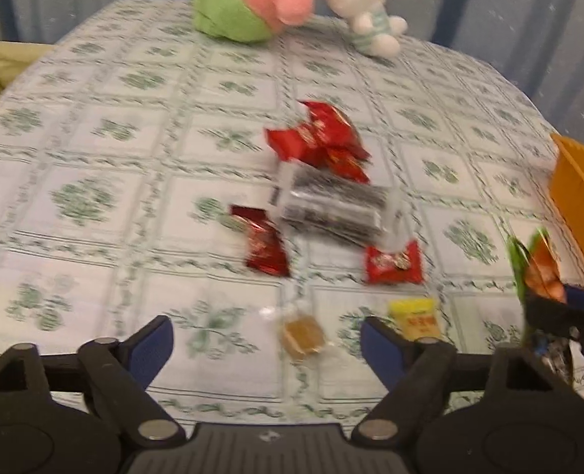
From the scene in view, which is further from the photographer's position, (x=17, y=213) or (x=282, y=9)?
(x=282, y=9)

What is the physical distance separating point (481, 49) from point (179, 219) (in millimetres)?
837

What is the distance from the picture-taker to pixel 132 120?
0.309 meters

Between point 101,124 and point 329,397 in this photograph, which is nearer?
point 329,397

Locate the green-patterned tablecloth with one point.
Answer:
[77,214]

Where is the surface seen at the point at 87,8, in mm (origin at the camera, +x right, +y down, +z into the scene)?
(-565, -647, 799)

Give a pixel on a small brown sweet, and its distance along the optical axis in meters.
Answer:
(302, 338), 0.203 meters

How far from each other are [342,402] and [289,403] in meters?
0.029

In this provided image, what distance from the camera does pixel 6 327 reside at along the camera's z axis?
0.168 metres

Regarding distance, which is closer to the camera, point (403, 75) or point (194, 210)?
point (194, 210)

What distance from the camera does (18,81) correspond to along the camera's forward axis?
0.322m

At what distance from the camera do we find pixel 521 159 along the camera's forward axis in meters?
0.417

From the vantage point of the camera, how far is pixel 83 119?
298 millimetres

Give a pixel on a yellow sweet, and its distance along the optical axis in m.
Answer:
[414,317], 0.222 m

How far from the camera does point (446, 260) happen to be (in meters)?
0.276

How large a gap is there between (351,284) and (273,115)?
193 mm

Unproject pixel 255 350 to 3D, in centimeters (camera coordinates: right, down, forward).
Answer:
(-1.9, 6.3, 20.1)

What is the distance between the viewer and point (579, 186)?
316mm

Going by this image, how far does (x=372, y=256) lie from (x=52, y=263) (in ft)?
0.686

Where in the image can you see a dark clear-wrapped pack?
[334, 211]

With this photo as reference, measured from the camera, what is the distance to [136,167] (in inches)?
10.78
